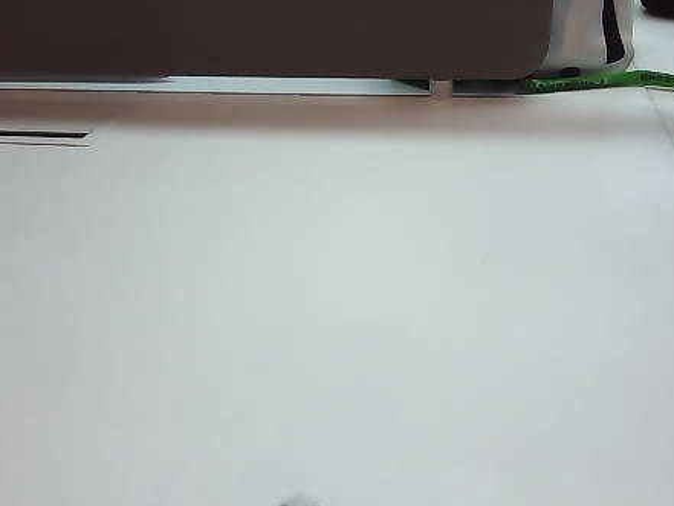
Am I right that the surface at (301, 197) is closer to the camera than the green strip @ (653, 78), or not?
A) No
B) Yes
B
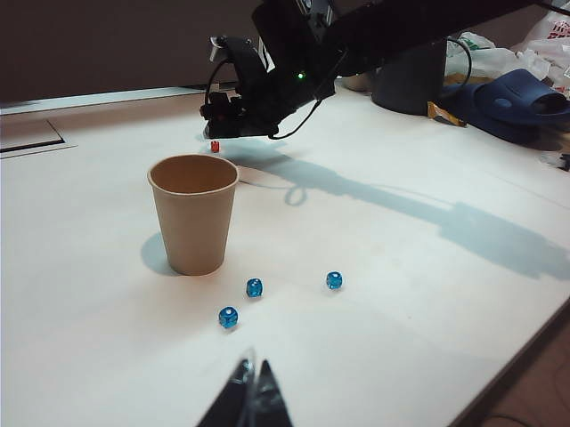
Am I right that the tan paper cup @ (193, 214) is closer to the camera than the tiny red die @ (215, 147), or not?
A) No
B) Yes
B
